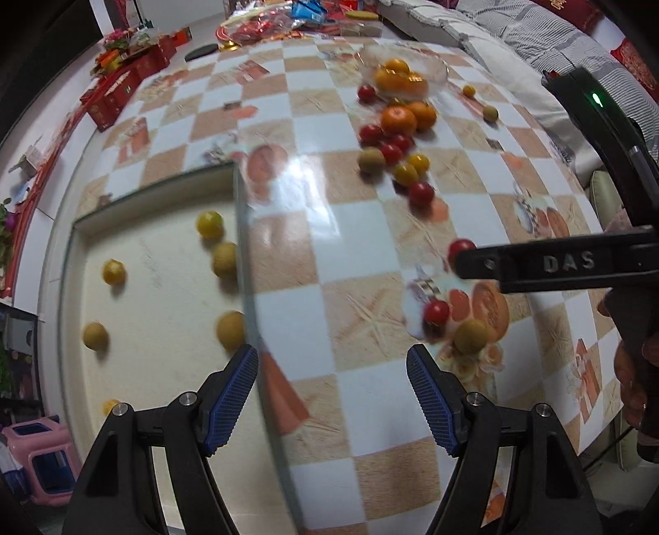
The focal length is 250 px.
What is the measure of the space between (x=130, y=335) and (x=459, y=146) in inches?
15.27

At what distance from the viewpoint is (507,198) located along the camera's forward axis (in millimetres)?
222

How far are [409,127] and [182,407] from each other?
27.9cm

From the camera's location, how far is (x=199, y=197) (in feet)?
0.67

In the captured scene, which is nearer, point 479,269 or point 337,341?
point 479,269

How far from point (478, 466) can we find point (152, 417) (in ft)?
0.34

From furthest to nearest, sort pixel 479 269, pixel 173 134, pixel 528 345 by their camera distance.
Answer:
pixel 173 134
pixel 528 345
pixel 479 269

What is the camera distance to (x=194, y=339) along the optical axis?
0.17 metres

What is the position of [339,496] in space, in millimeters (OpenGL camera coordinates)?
(5, -161, -140)

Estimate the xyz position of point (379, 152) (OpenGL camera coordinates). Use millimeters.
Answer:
(42, 116, -205)

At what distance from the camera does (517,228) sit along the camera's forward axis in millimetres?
211

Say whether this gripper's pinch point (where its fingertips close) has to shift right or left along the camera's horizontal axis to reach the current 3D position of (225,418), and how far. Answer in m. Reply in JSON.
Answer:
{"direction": "left", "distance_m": 0.037}

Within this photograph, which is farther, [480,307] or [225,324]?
[480,307]

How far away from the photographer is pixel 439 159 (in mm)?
232

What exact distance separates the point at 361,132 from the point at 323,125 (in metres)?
0.05

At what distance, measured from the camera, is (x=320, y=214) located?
20.5cm

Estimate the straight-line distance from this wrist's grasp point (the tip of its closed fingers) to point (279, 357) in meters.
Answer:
0.06

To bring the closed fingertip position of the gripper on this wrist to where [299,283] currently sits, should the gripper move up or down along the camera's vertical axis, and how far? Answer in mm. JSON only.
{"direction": "up", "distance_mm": 33}

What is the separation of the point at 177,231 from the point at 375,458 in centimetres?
24.5

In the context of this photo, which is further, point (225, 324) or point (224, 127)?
point (224, 127)

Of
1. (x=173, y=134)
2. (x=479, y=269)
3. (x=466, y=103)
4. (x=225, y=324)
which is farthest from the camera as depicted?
(x=466, y=103)

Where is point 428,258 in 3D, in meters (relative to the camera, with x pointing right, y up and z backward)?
(0.078, 0.018, -0.197)

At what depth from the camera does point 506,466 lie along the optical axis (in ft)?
0.46

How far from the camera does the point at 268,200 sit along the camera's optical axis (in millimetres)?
209

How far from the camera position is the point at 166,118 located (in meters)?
0.25

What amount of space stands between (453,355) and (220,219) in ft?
0.69

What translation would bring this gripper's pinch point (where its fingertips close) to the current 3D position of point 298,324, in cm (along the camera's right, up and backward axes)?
(-2.3, 0.4, -4.8)
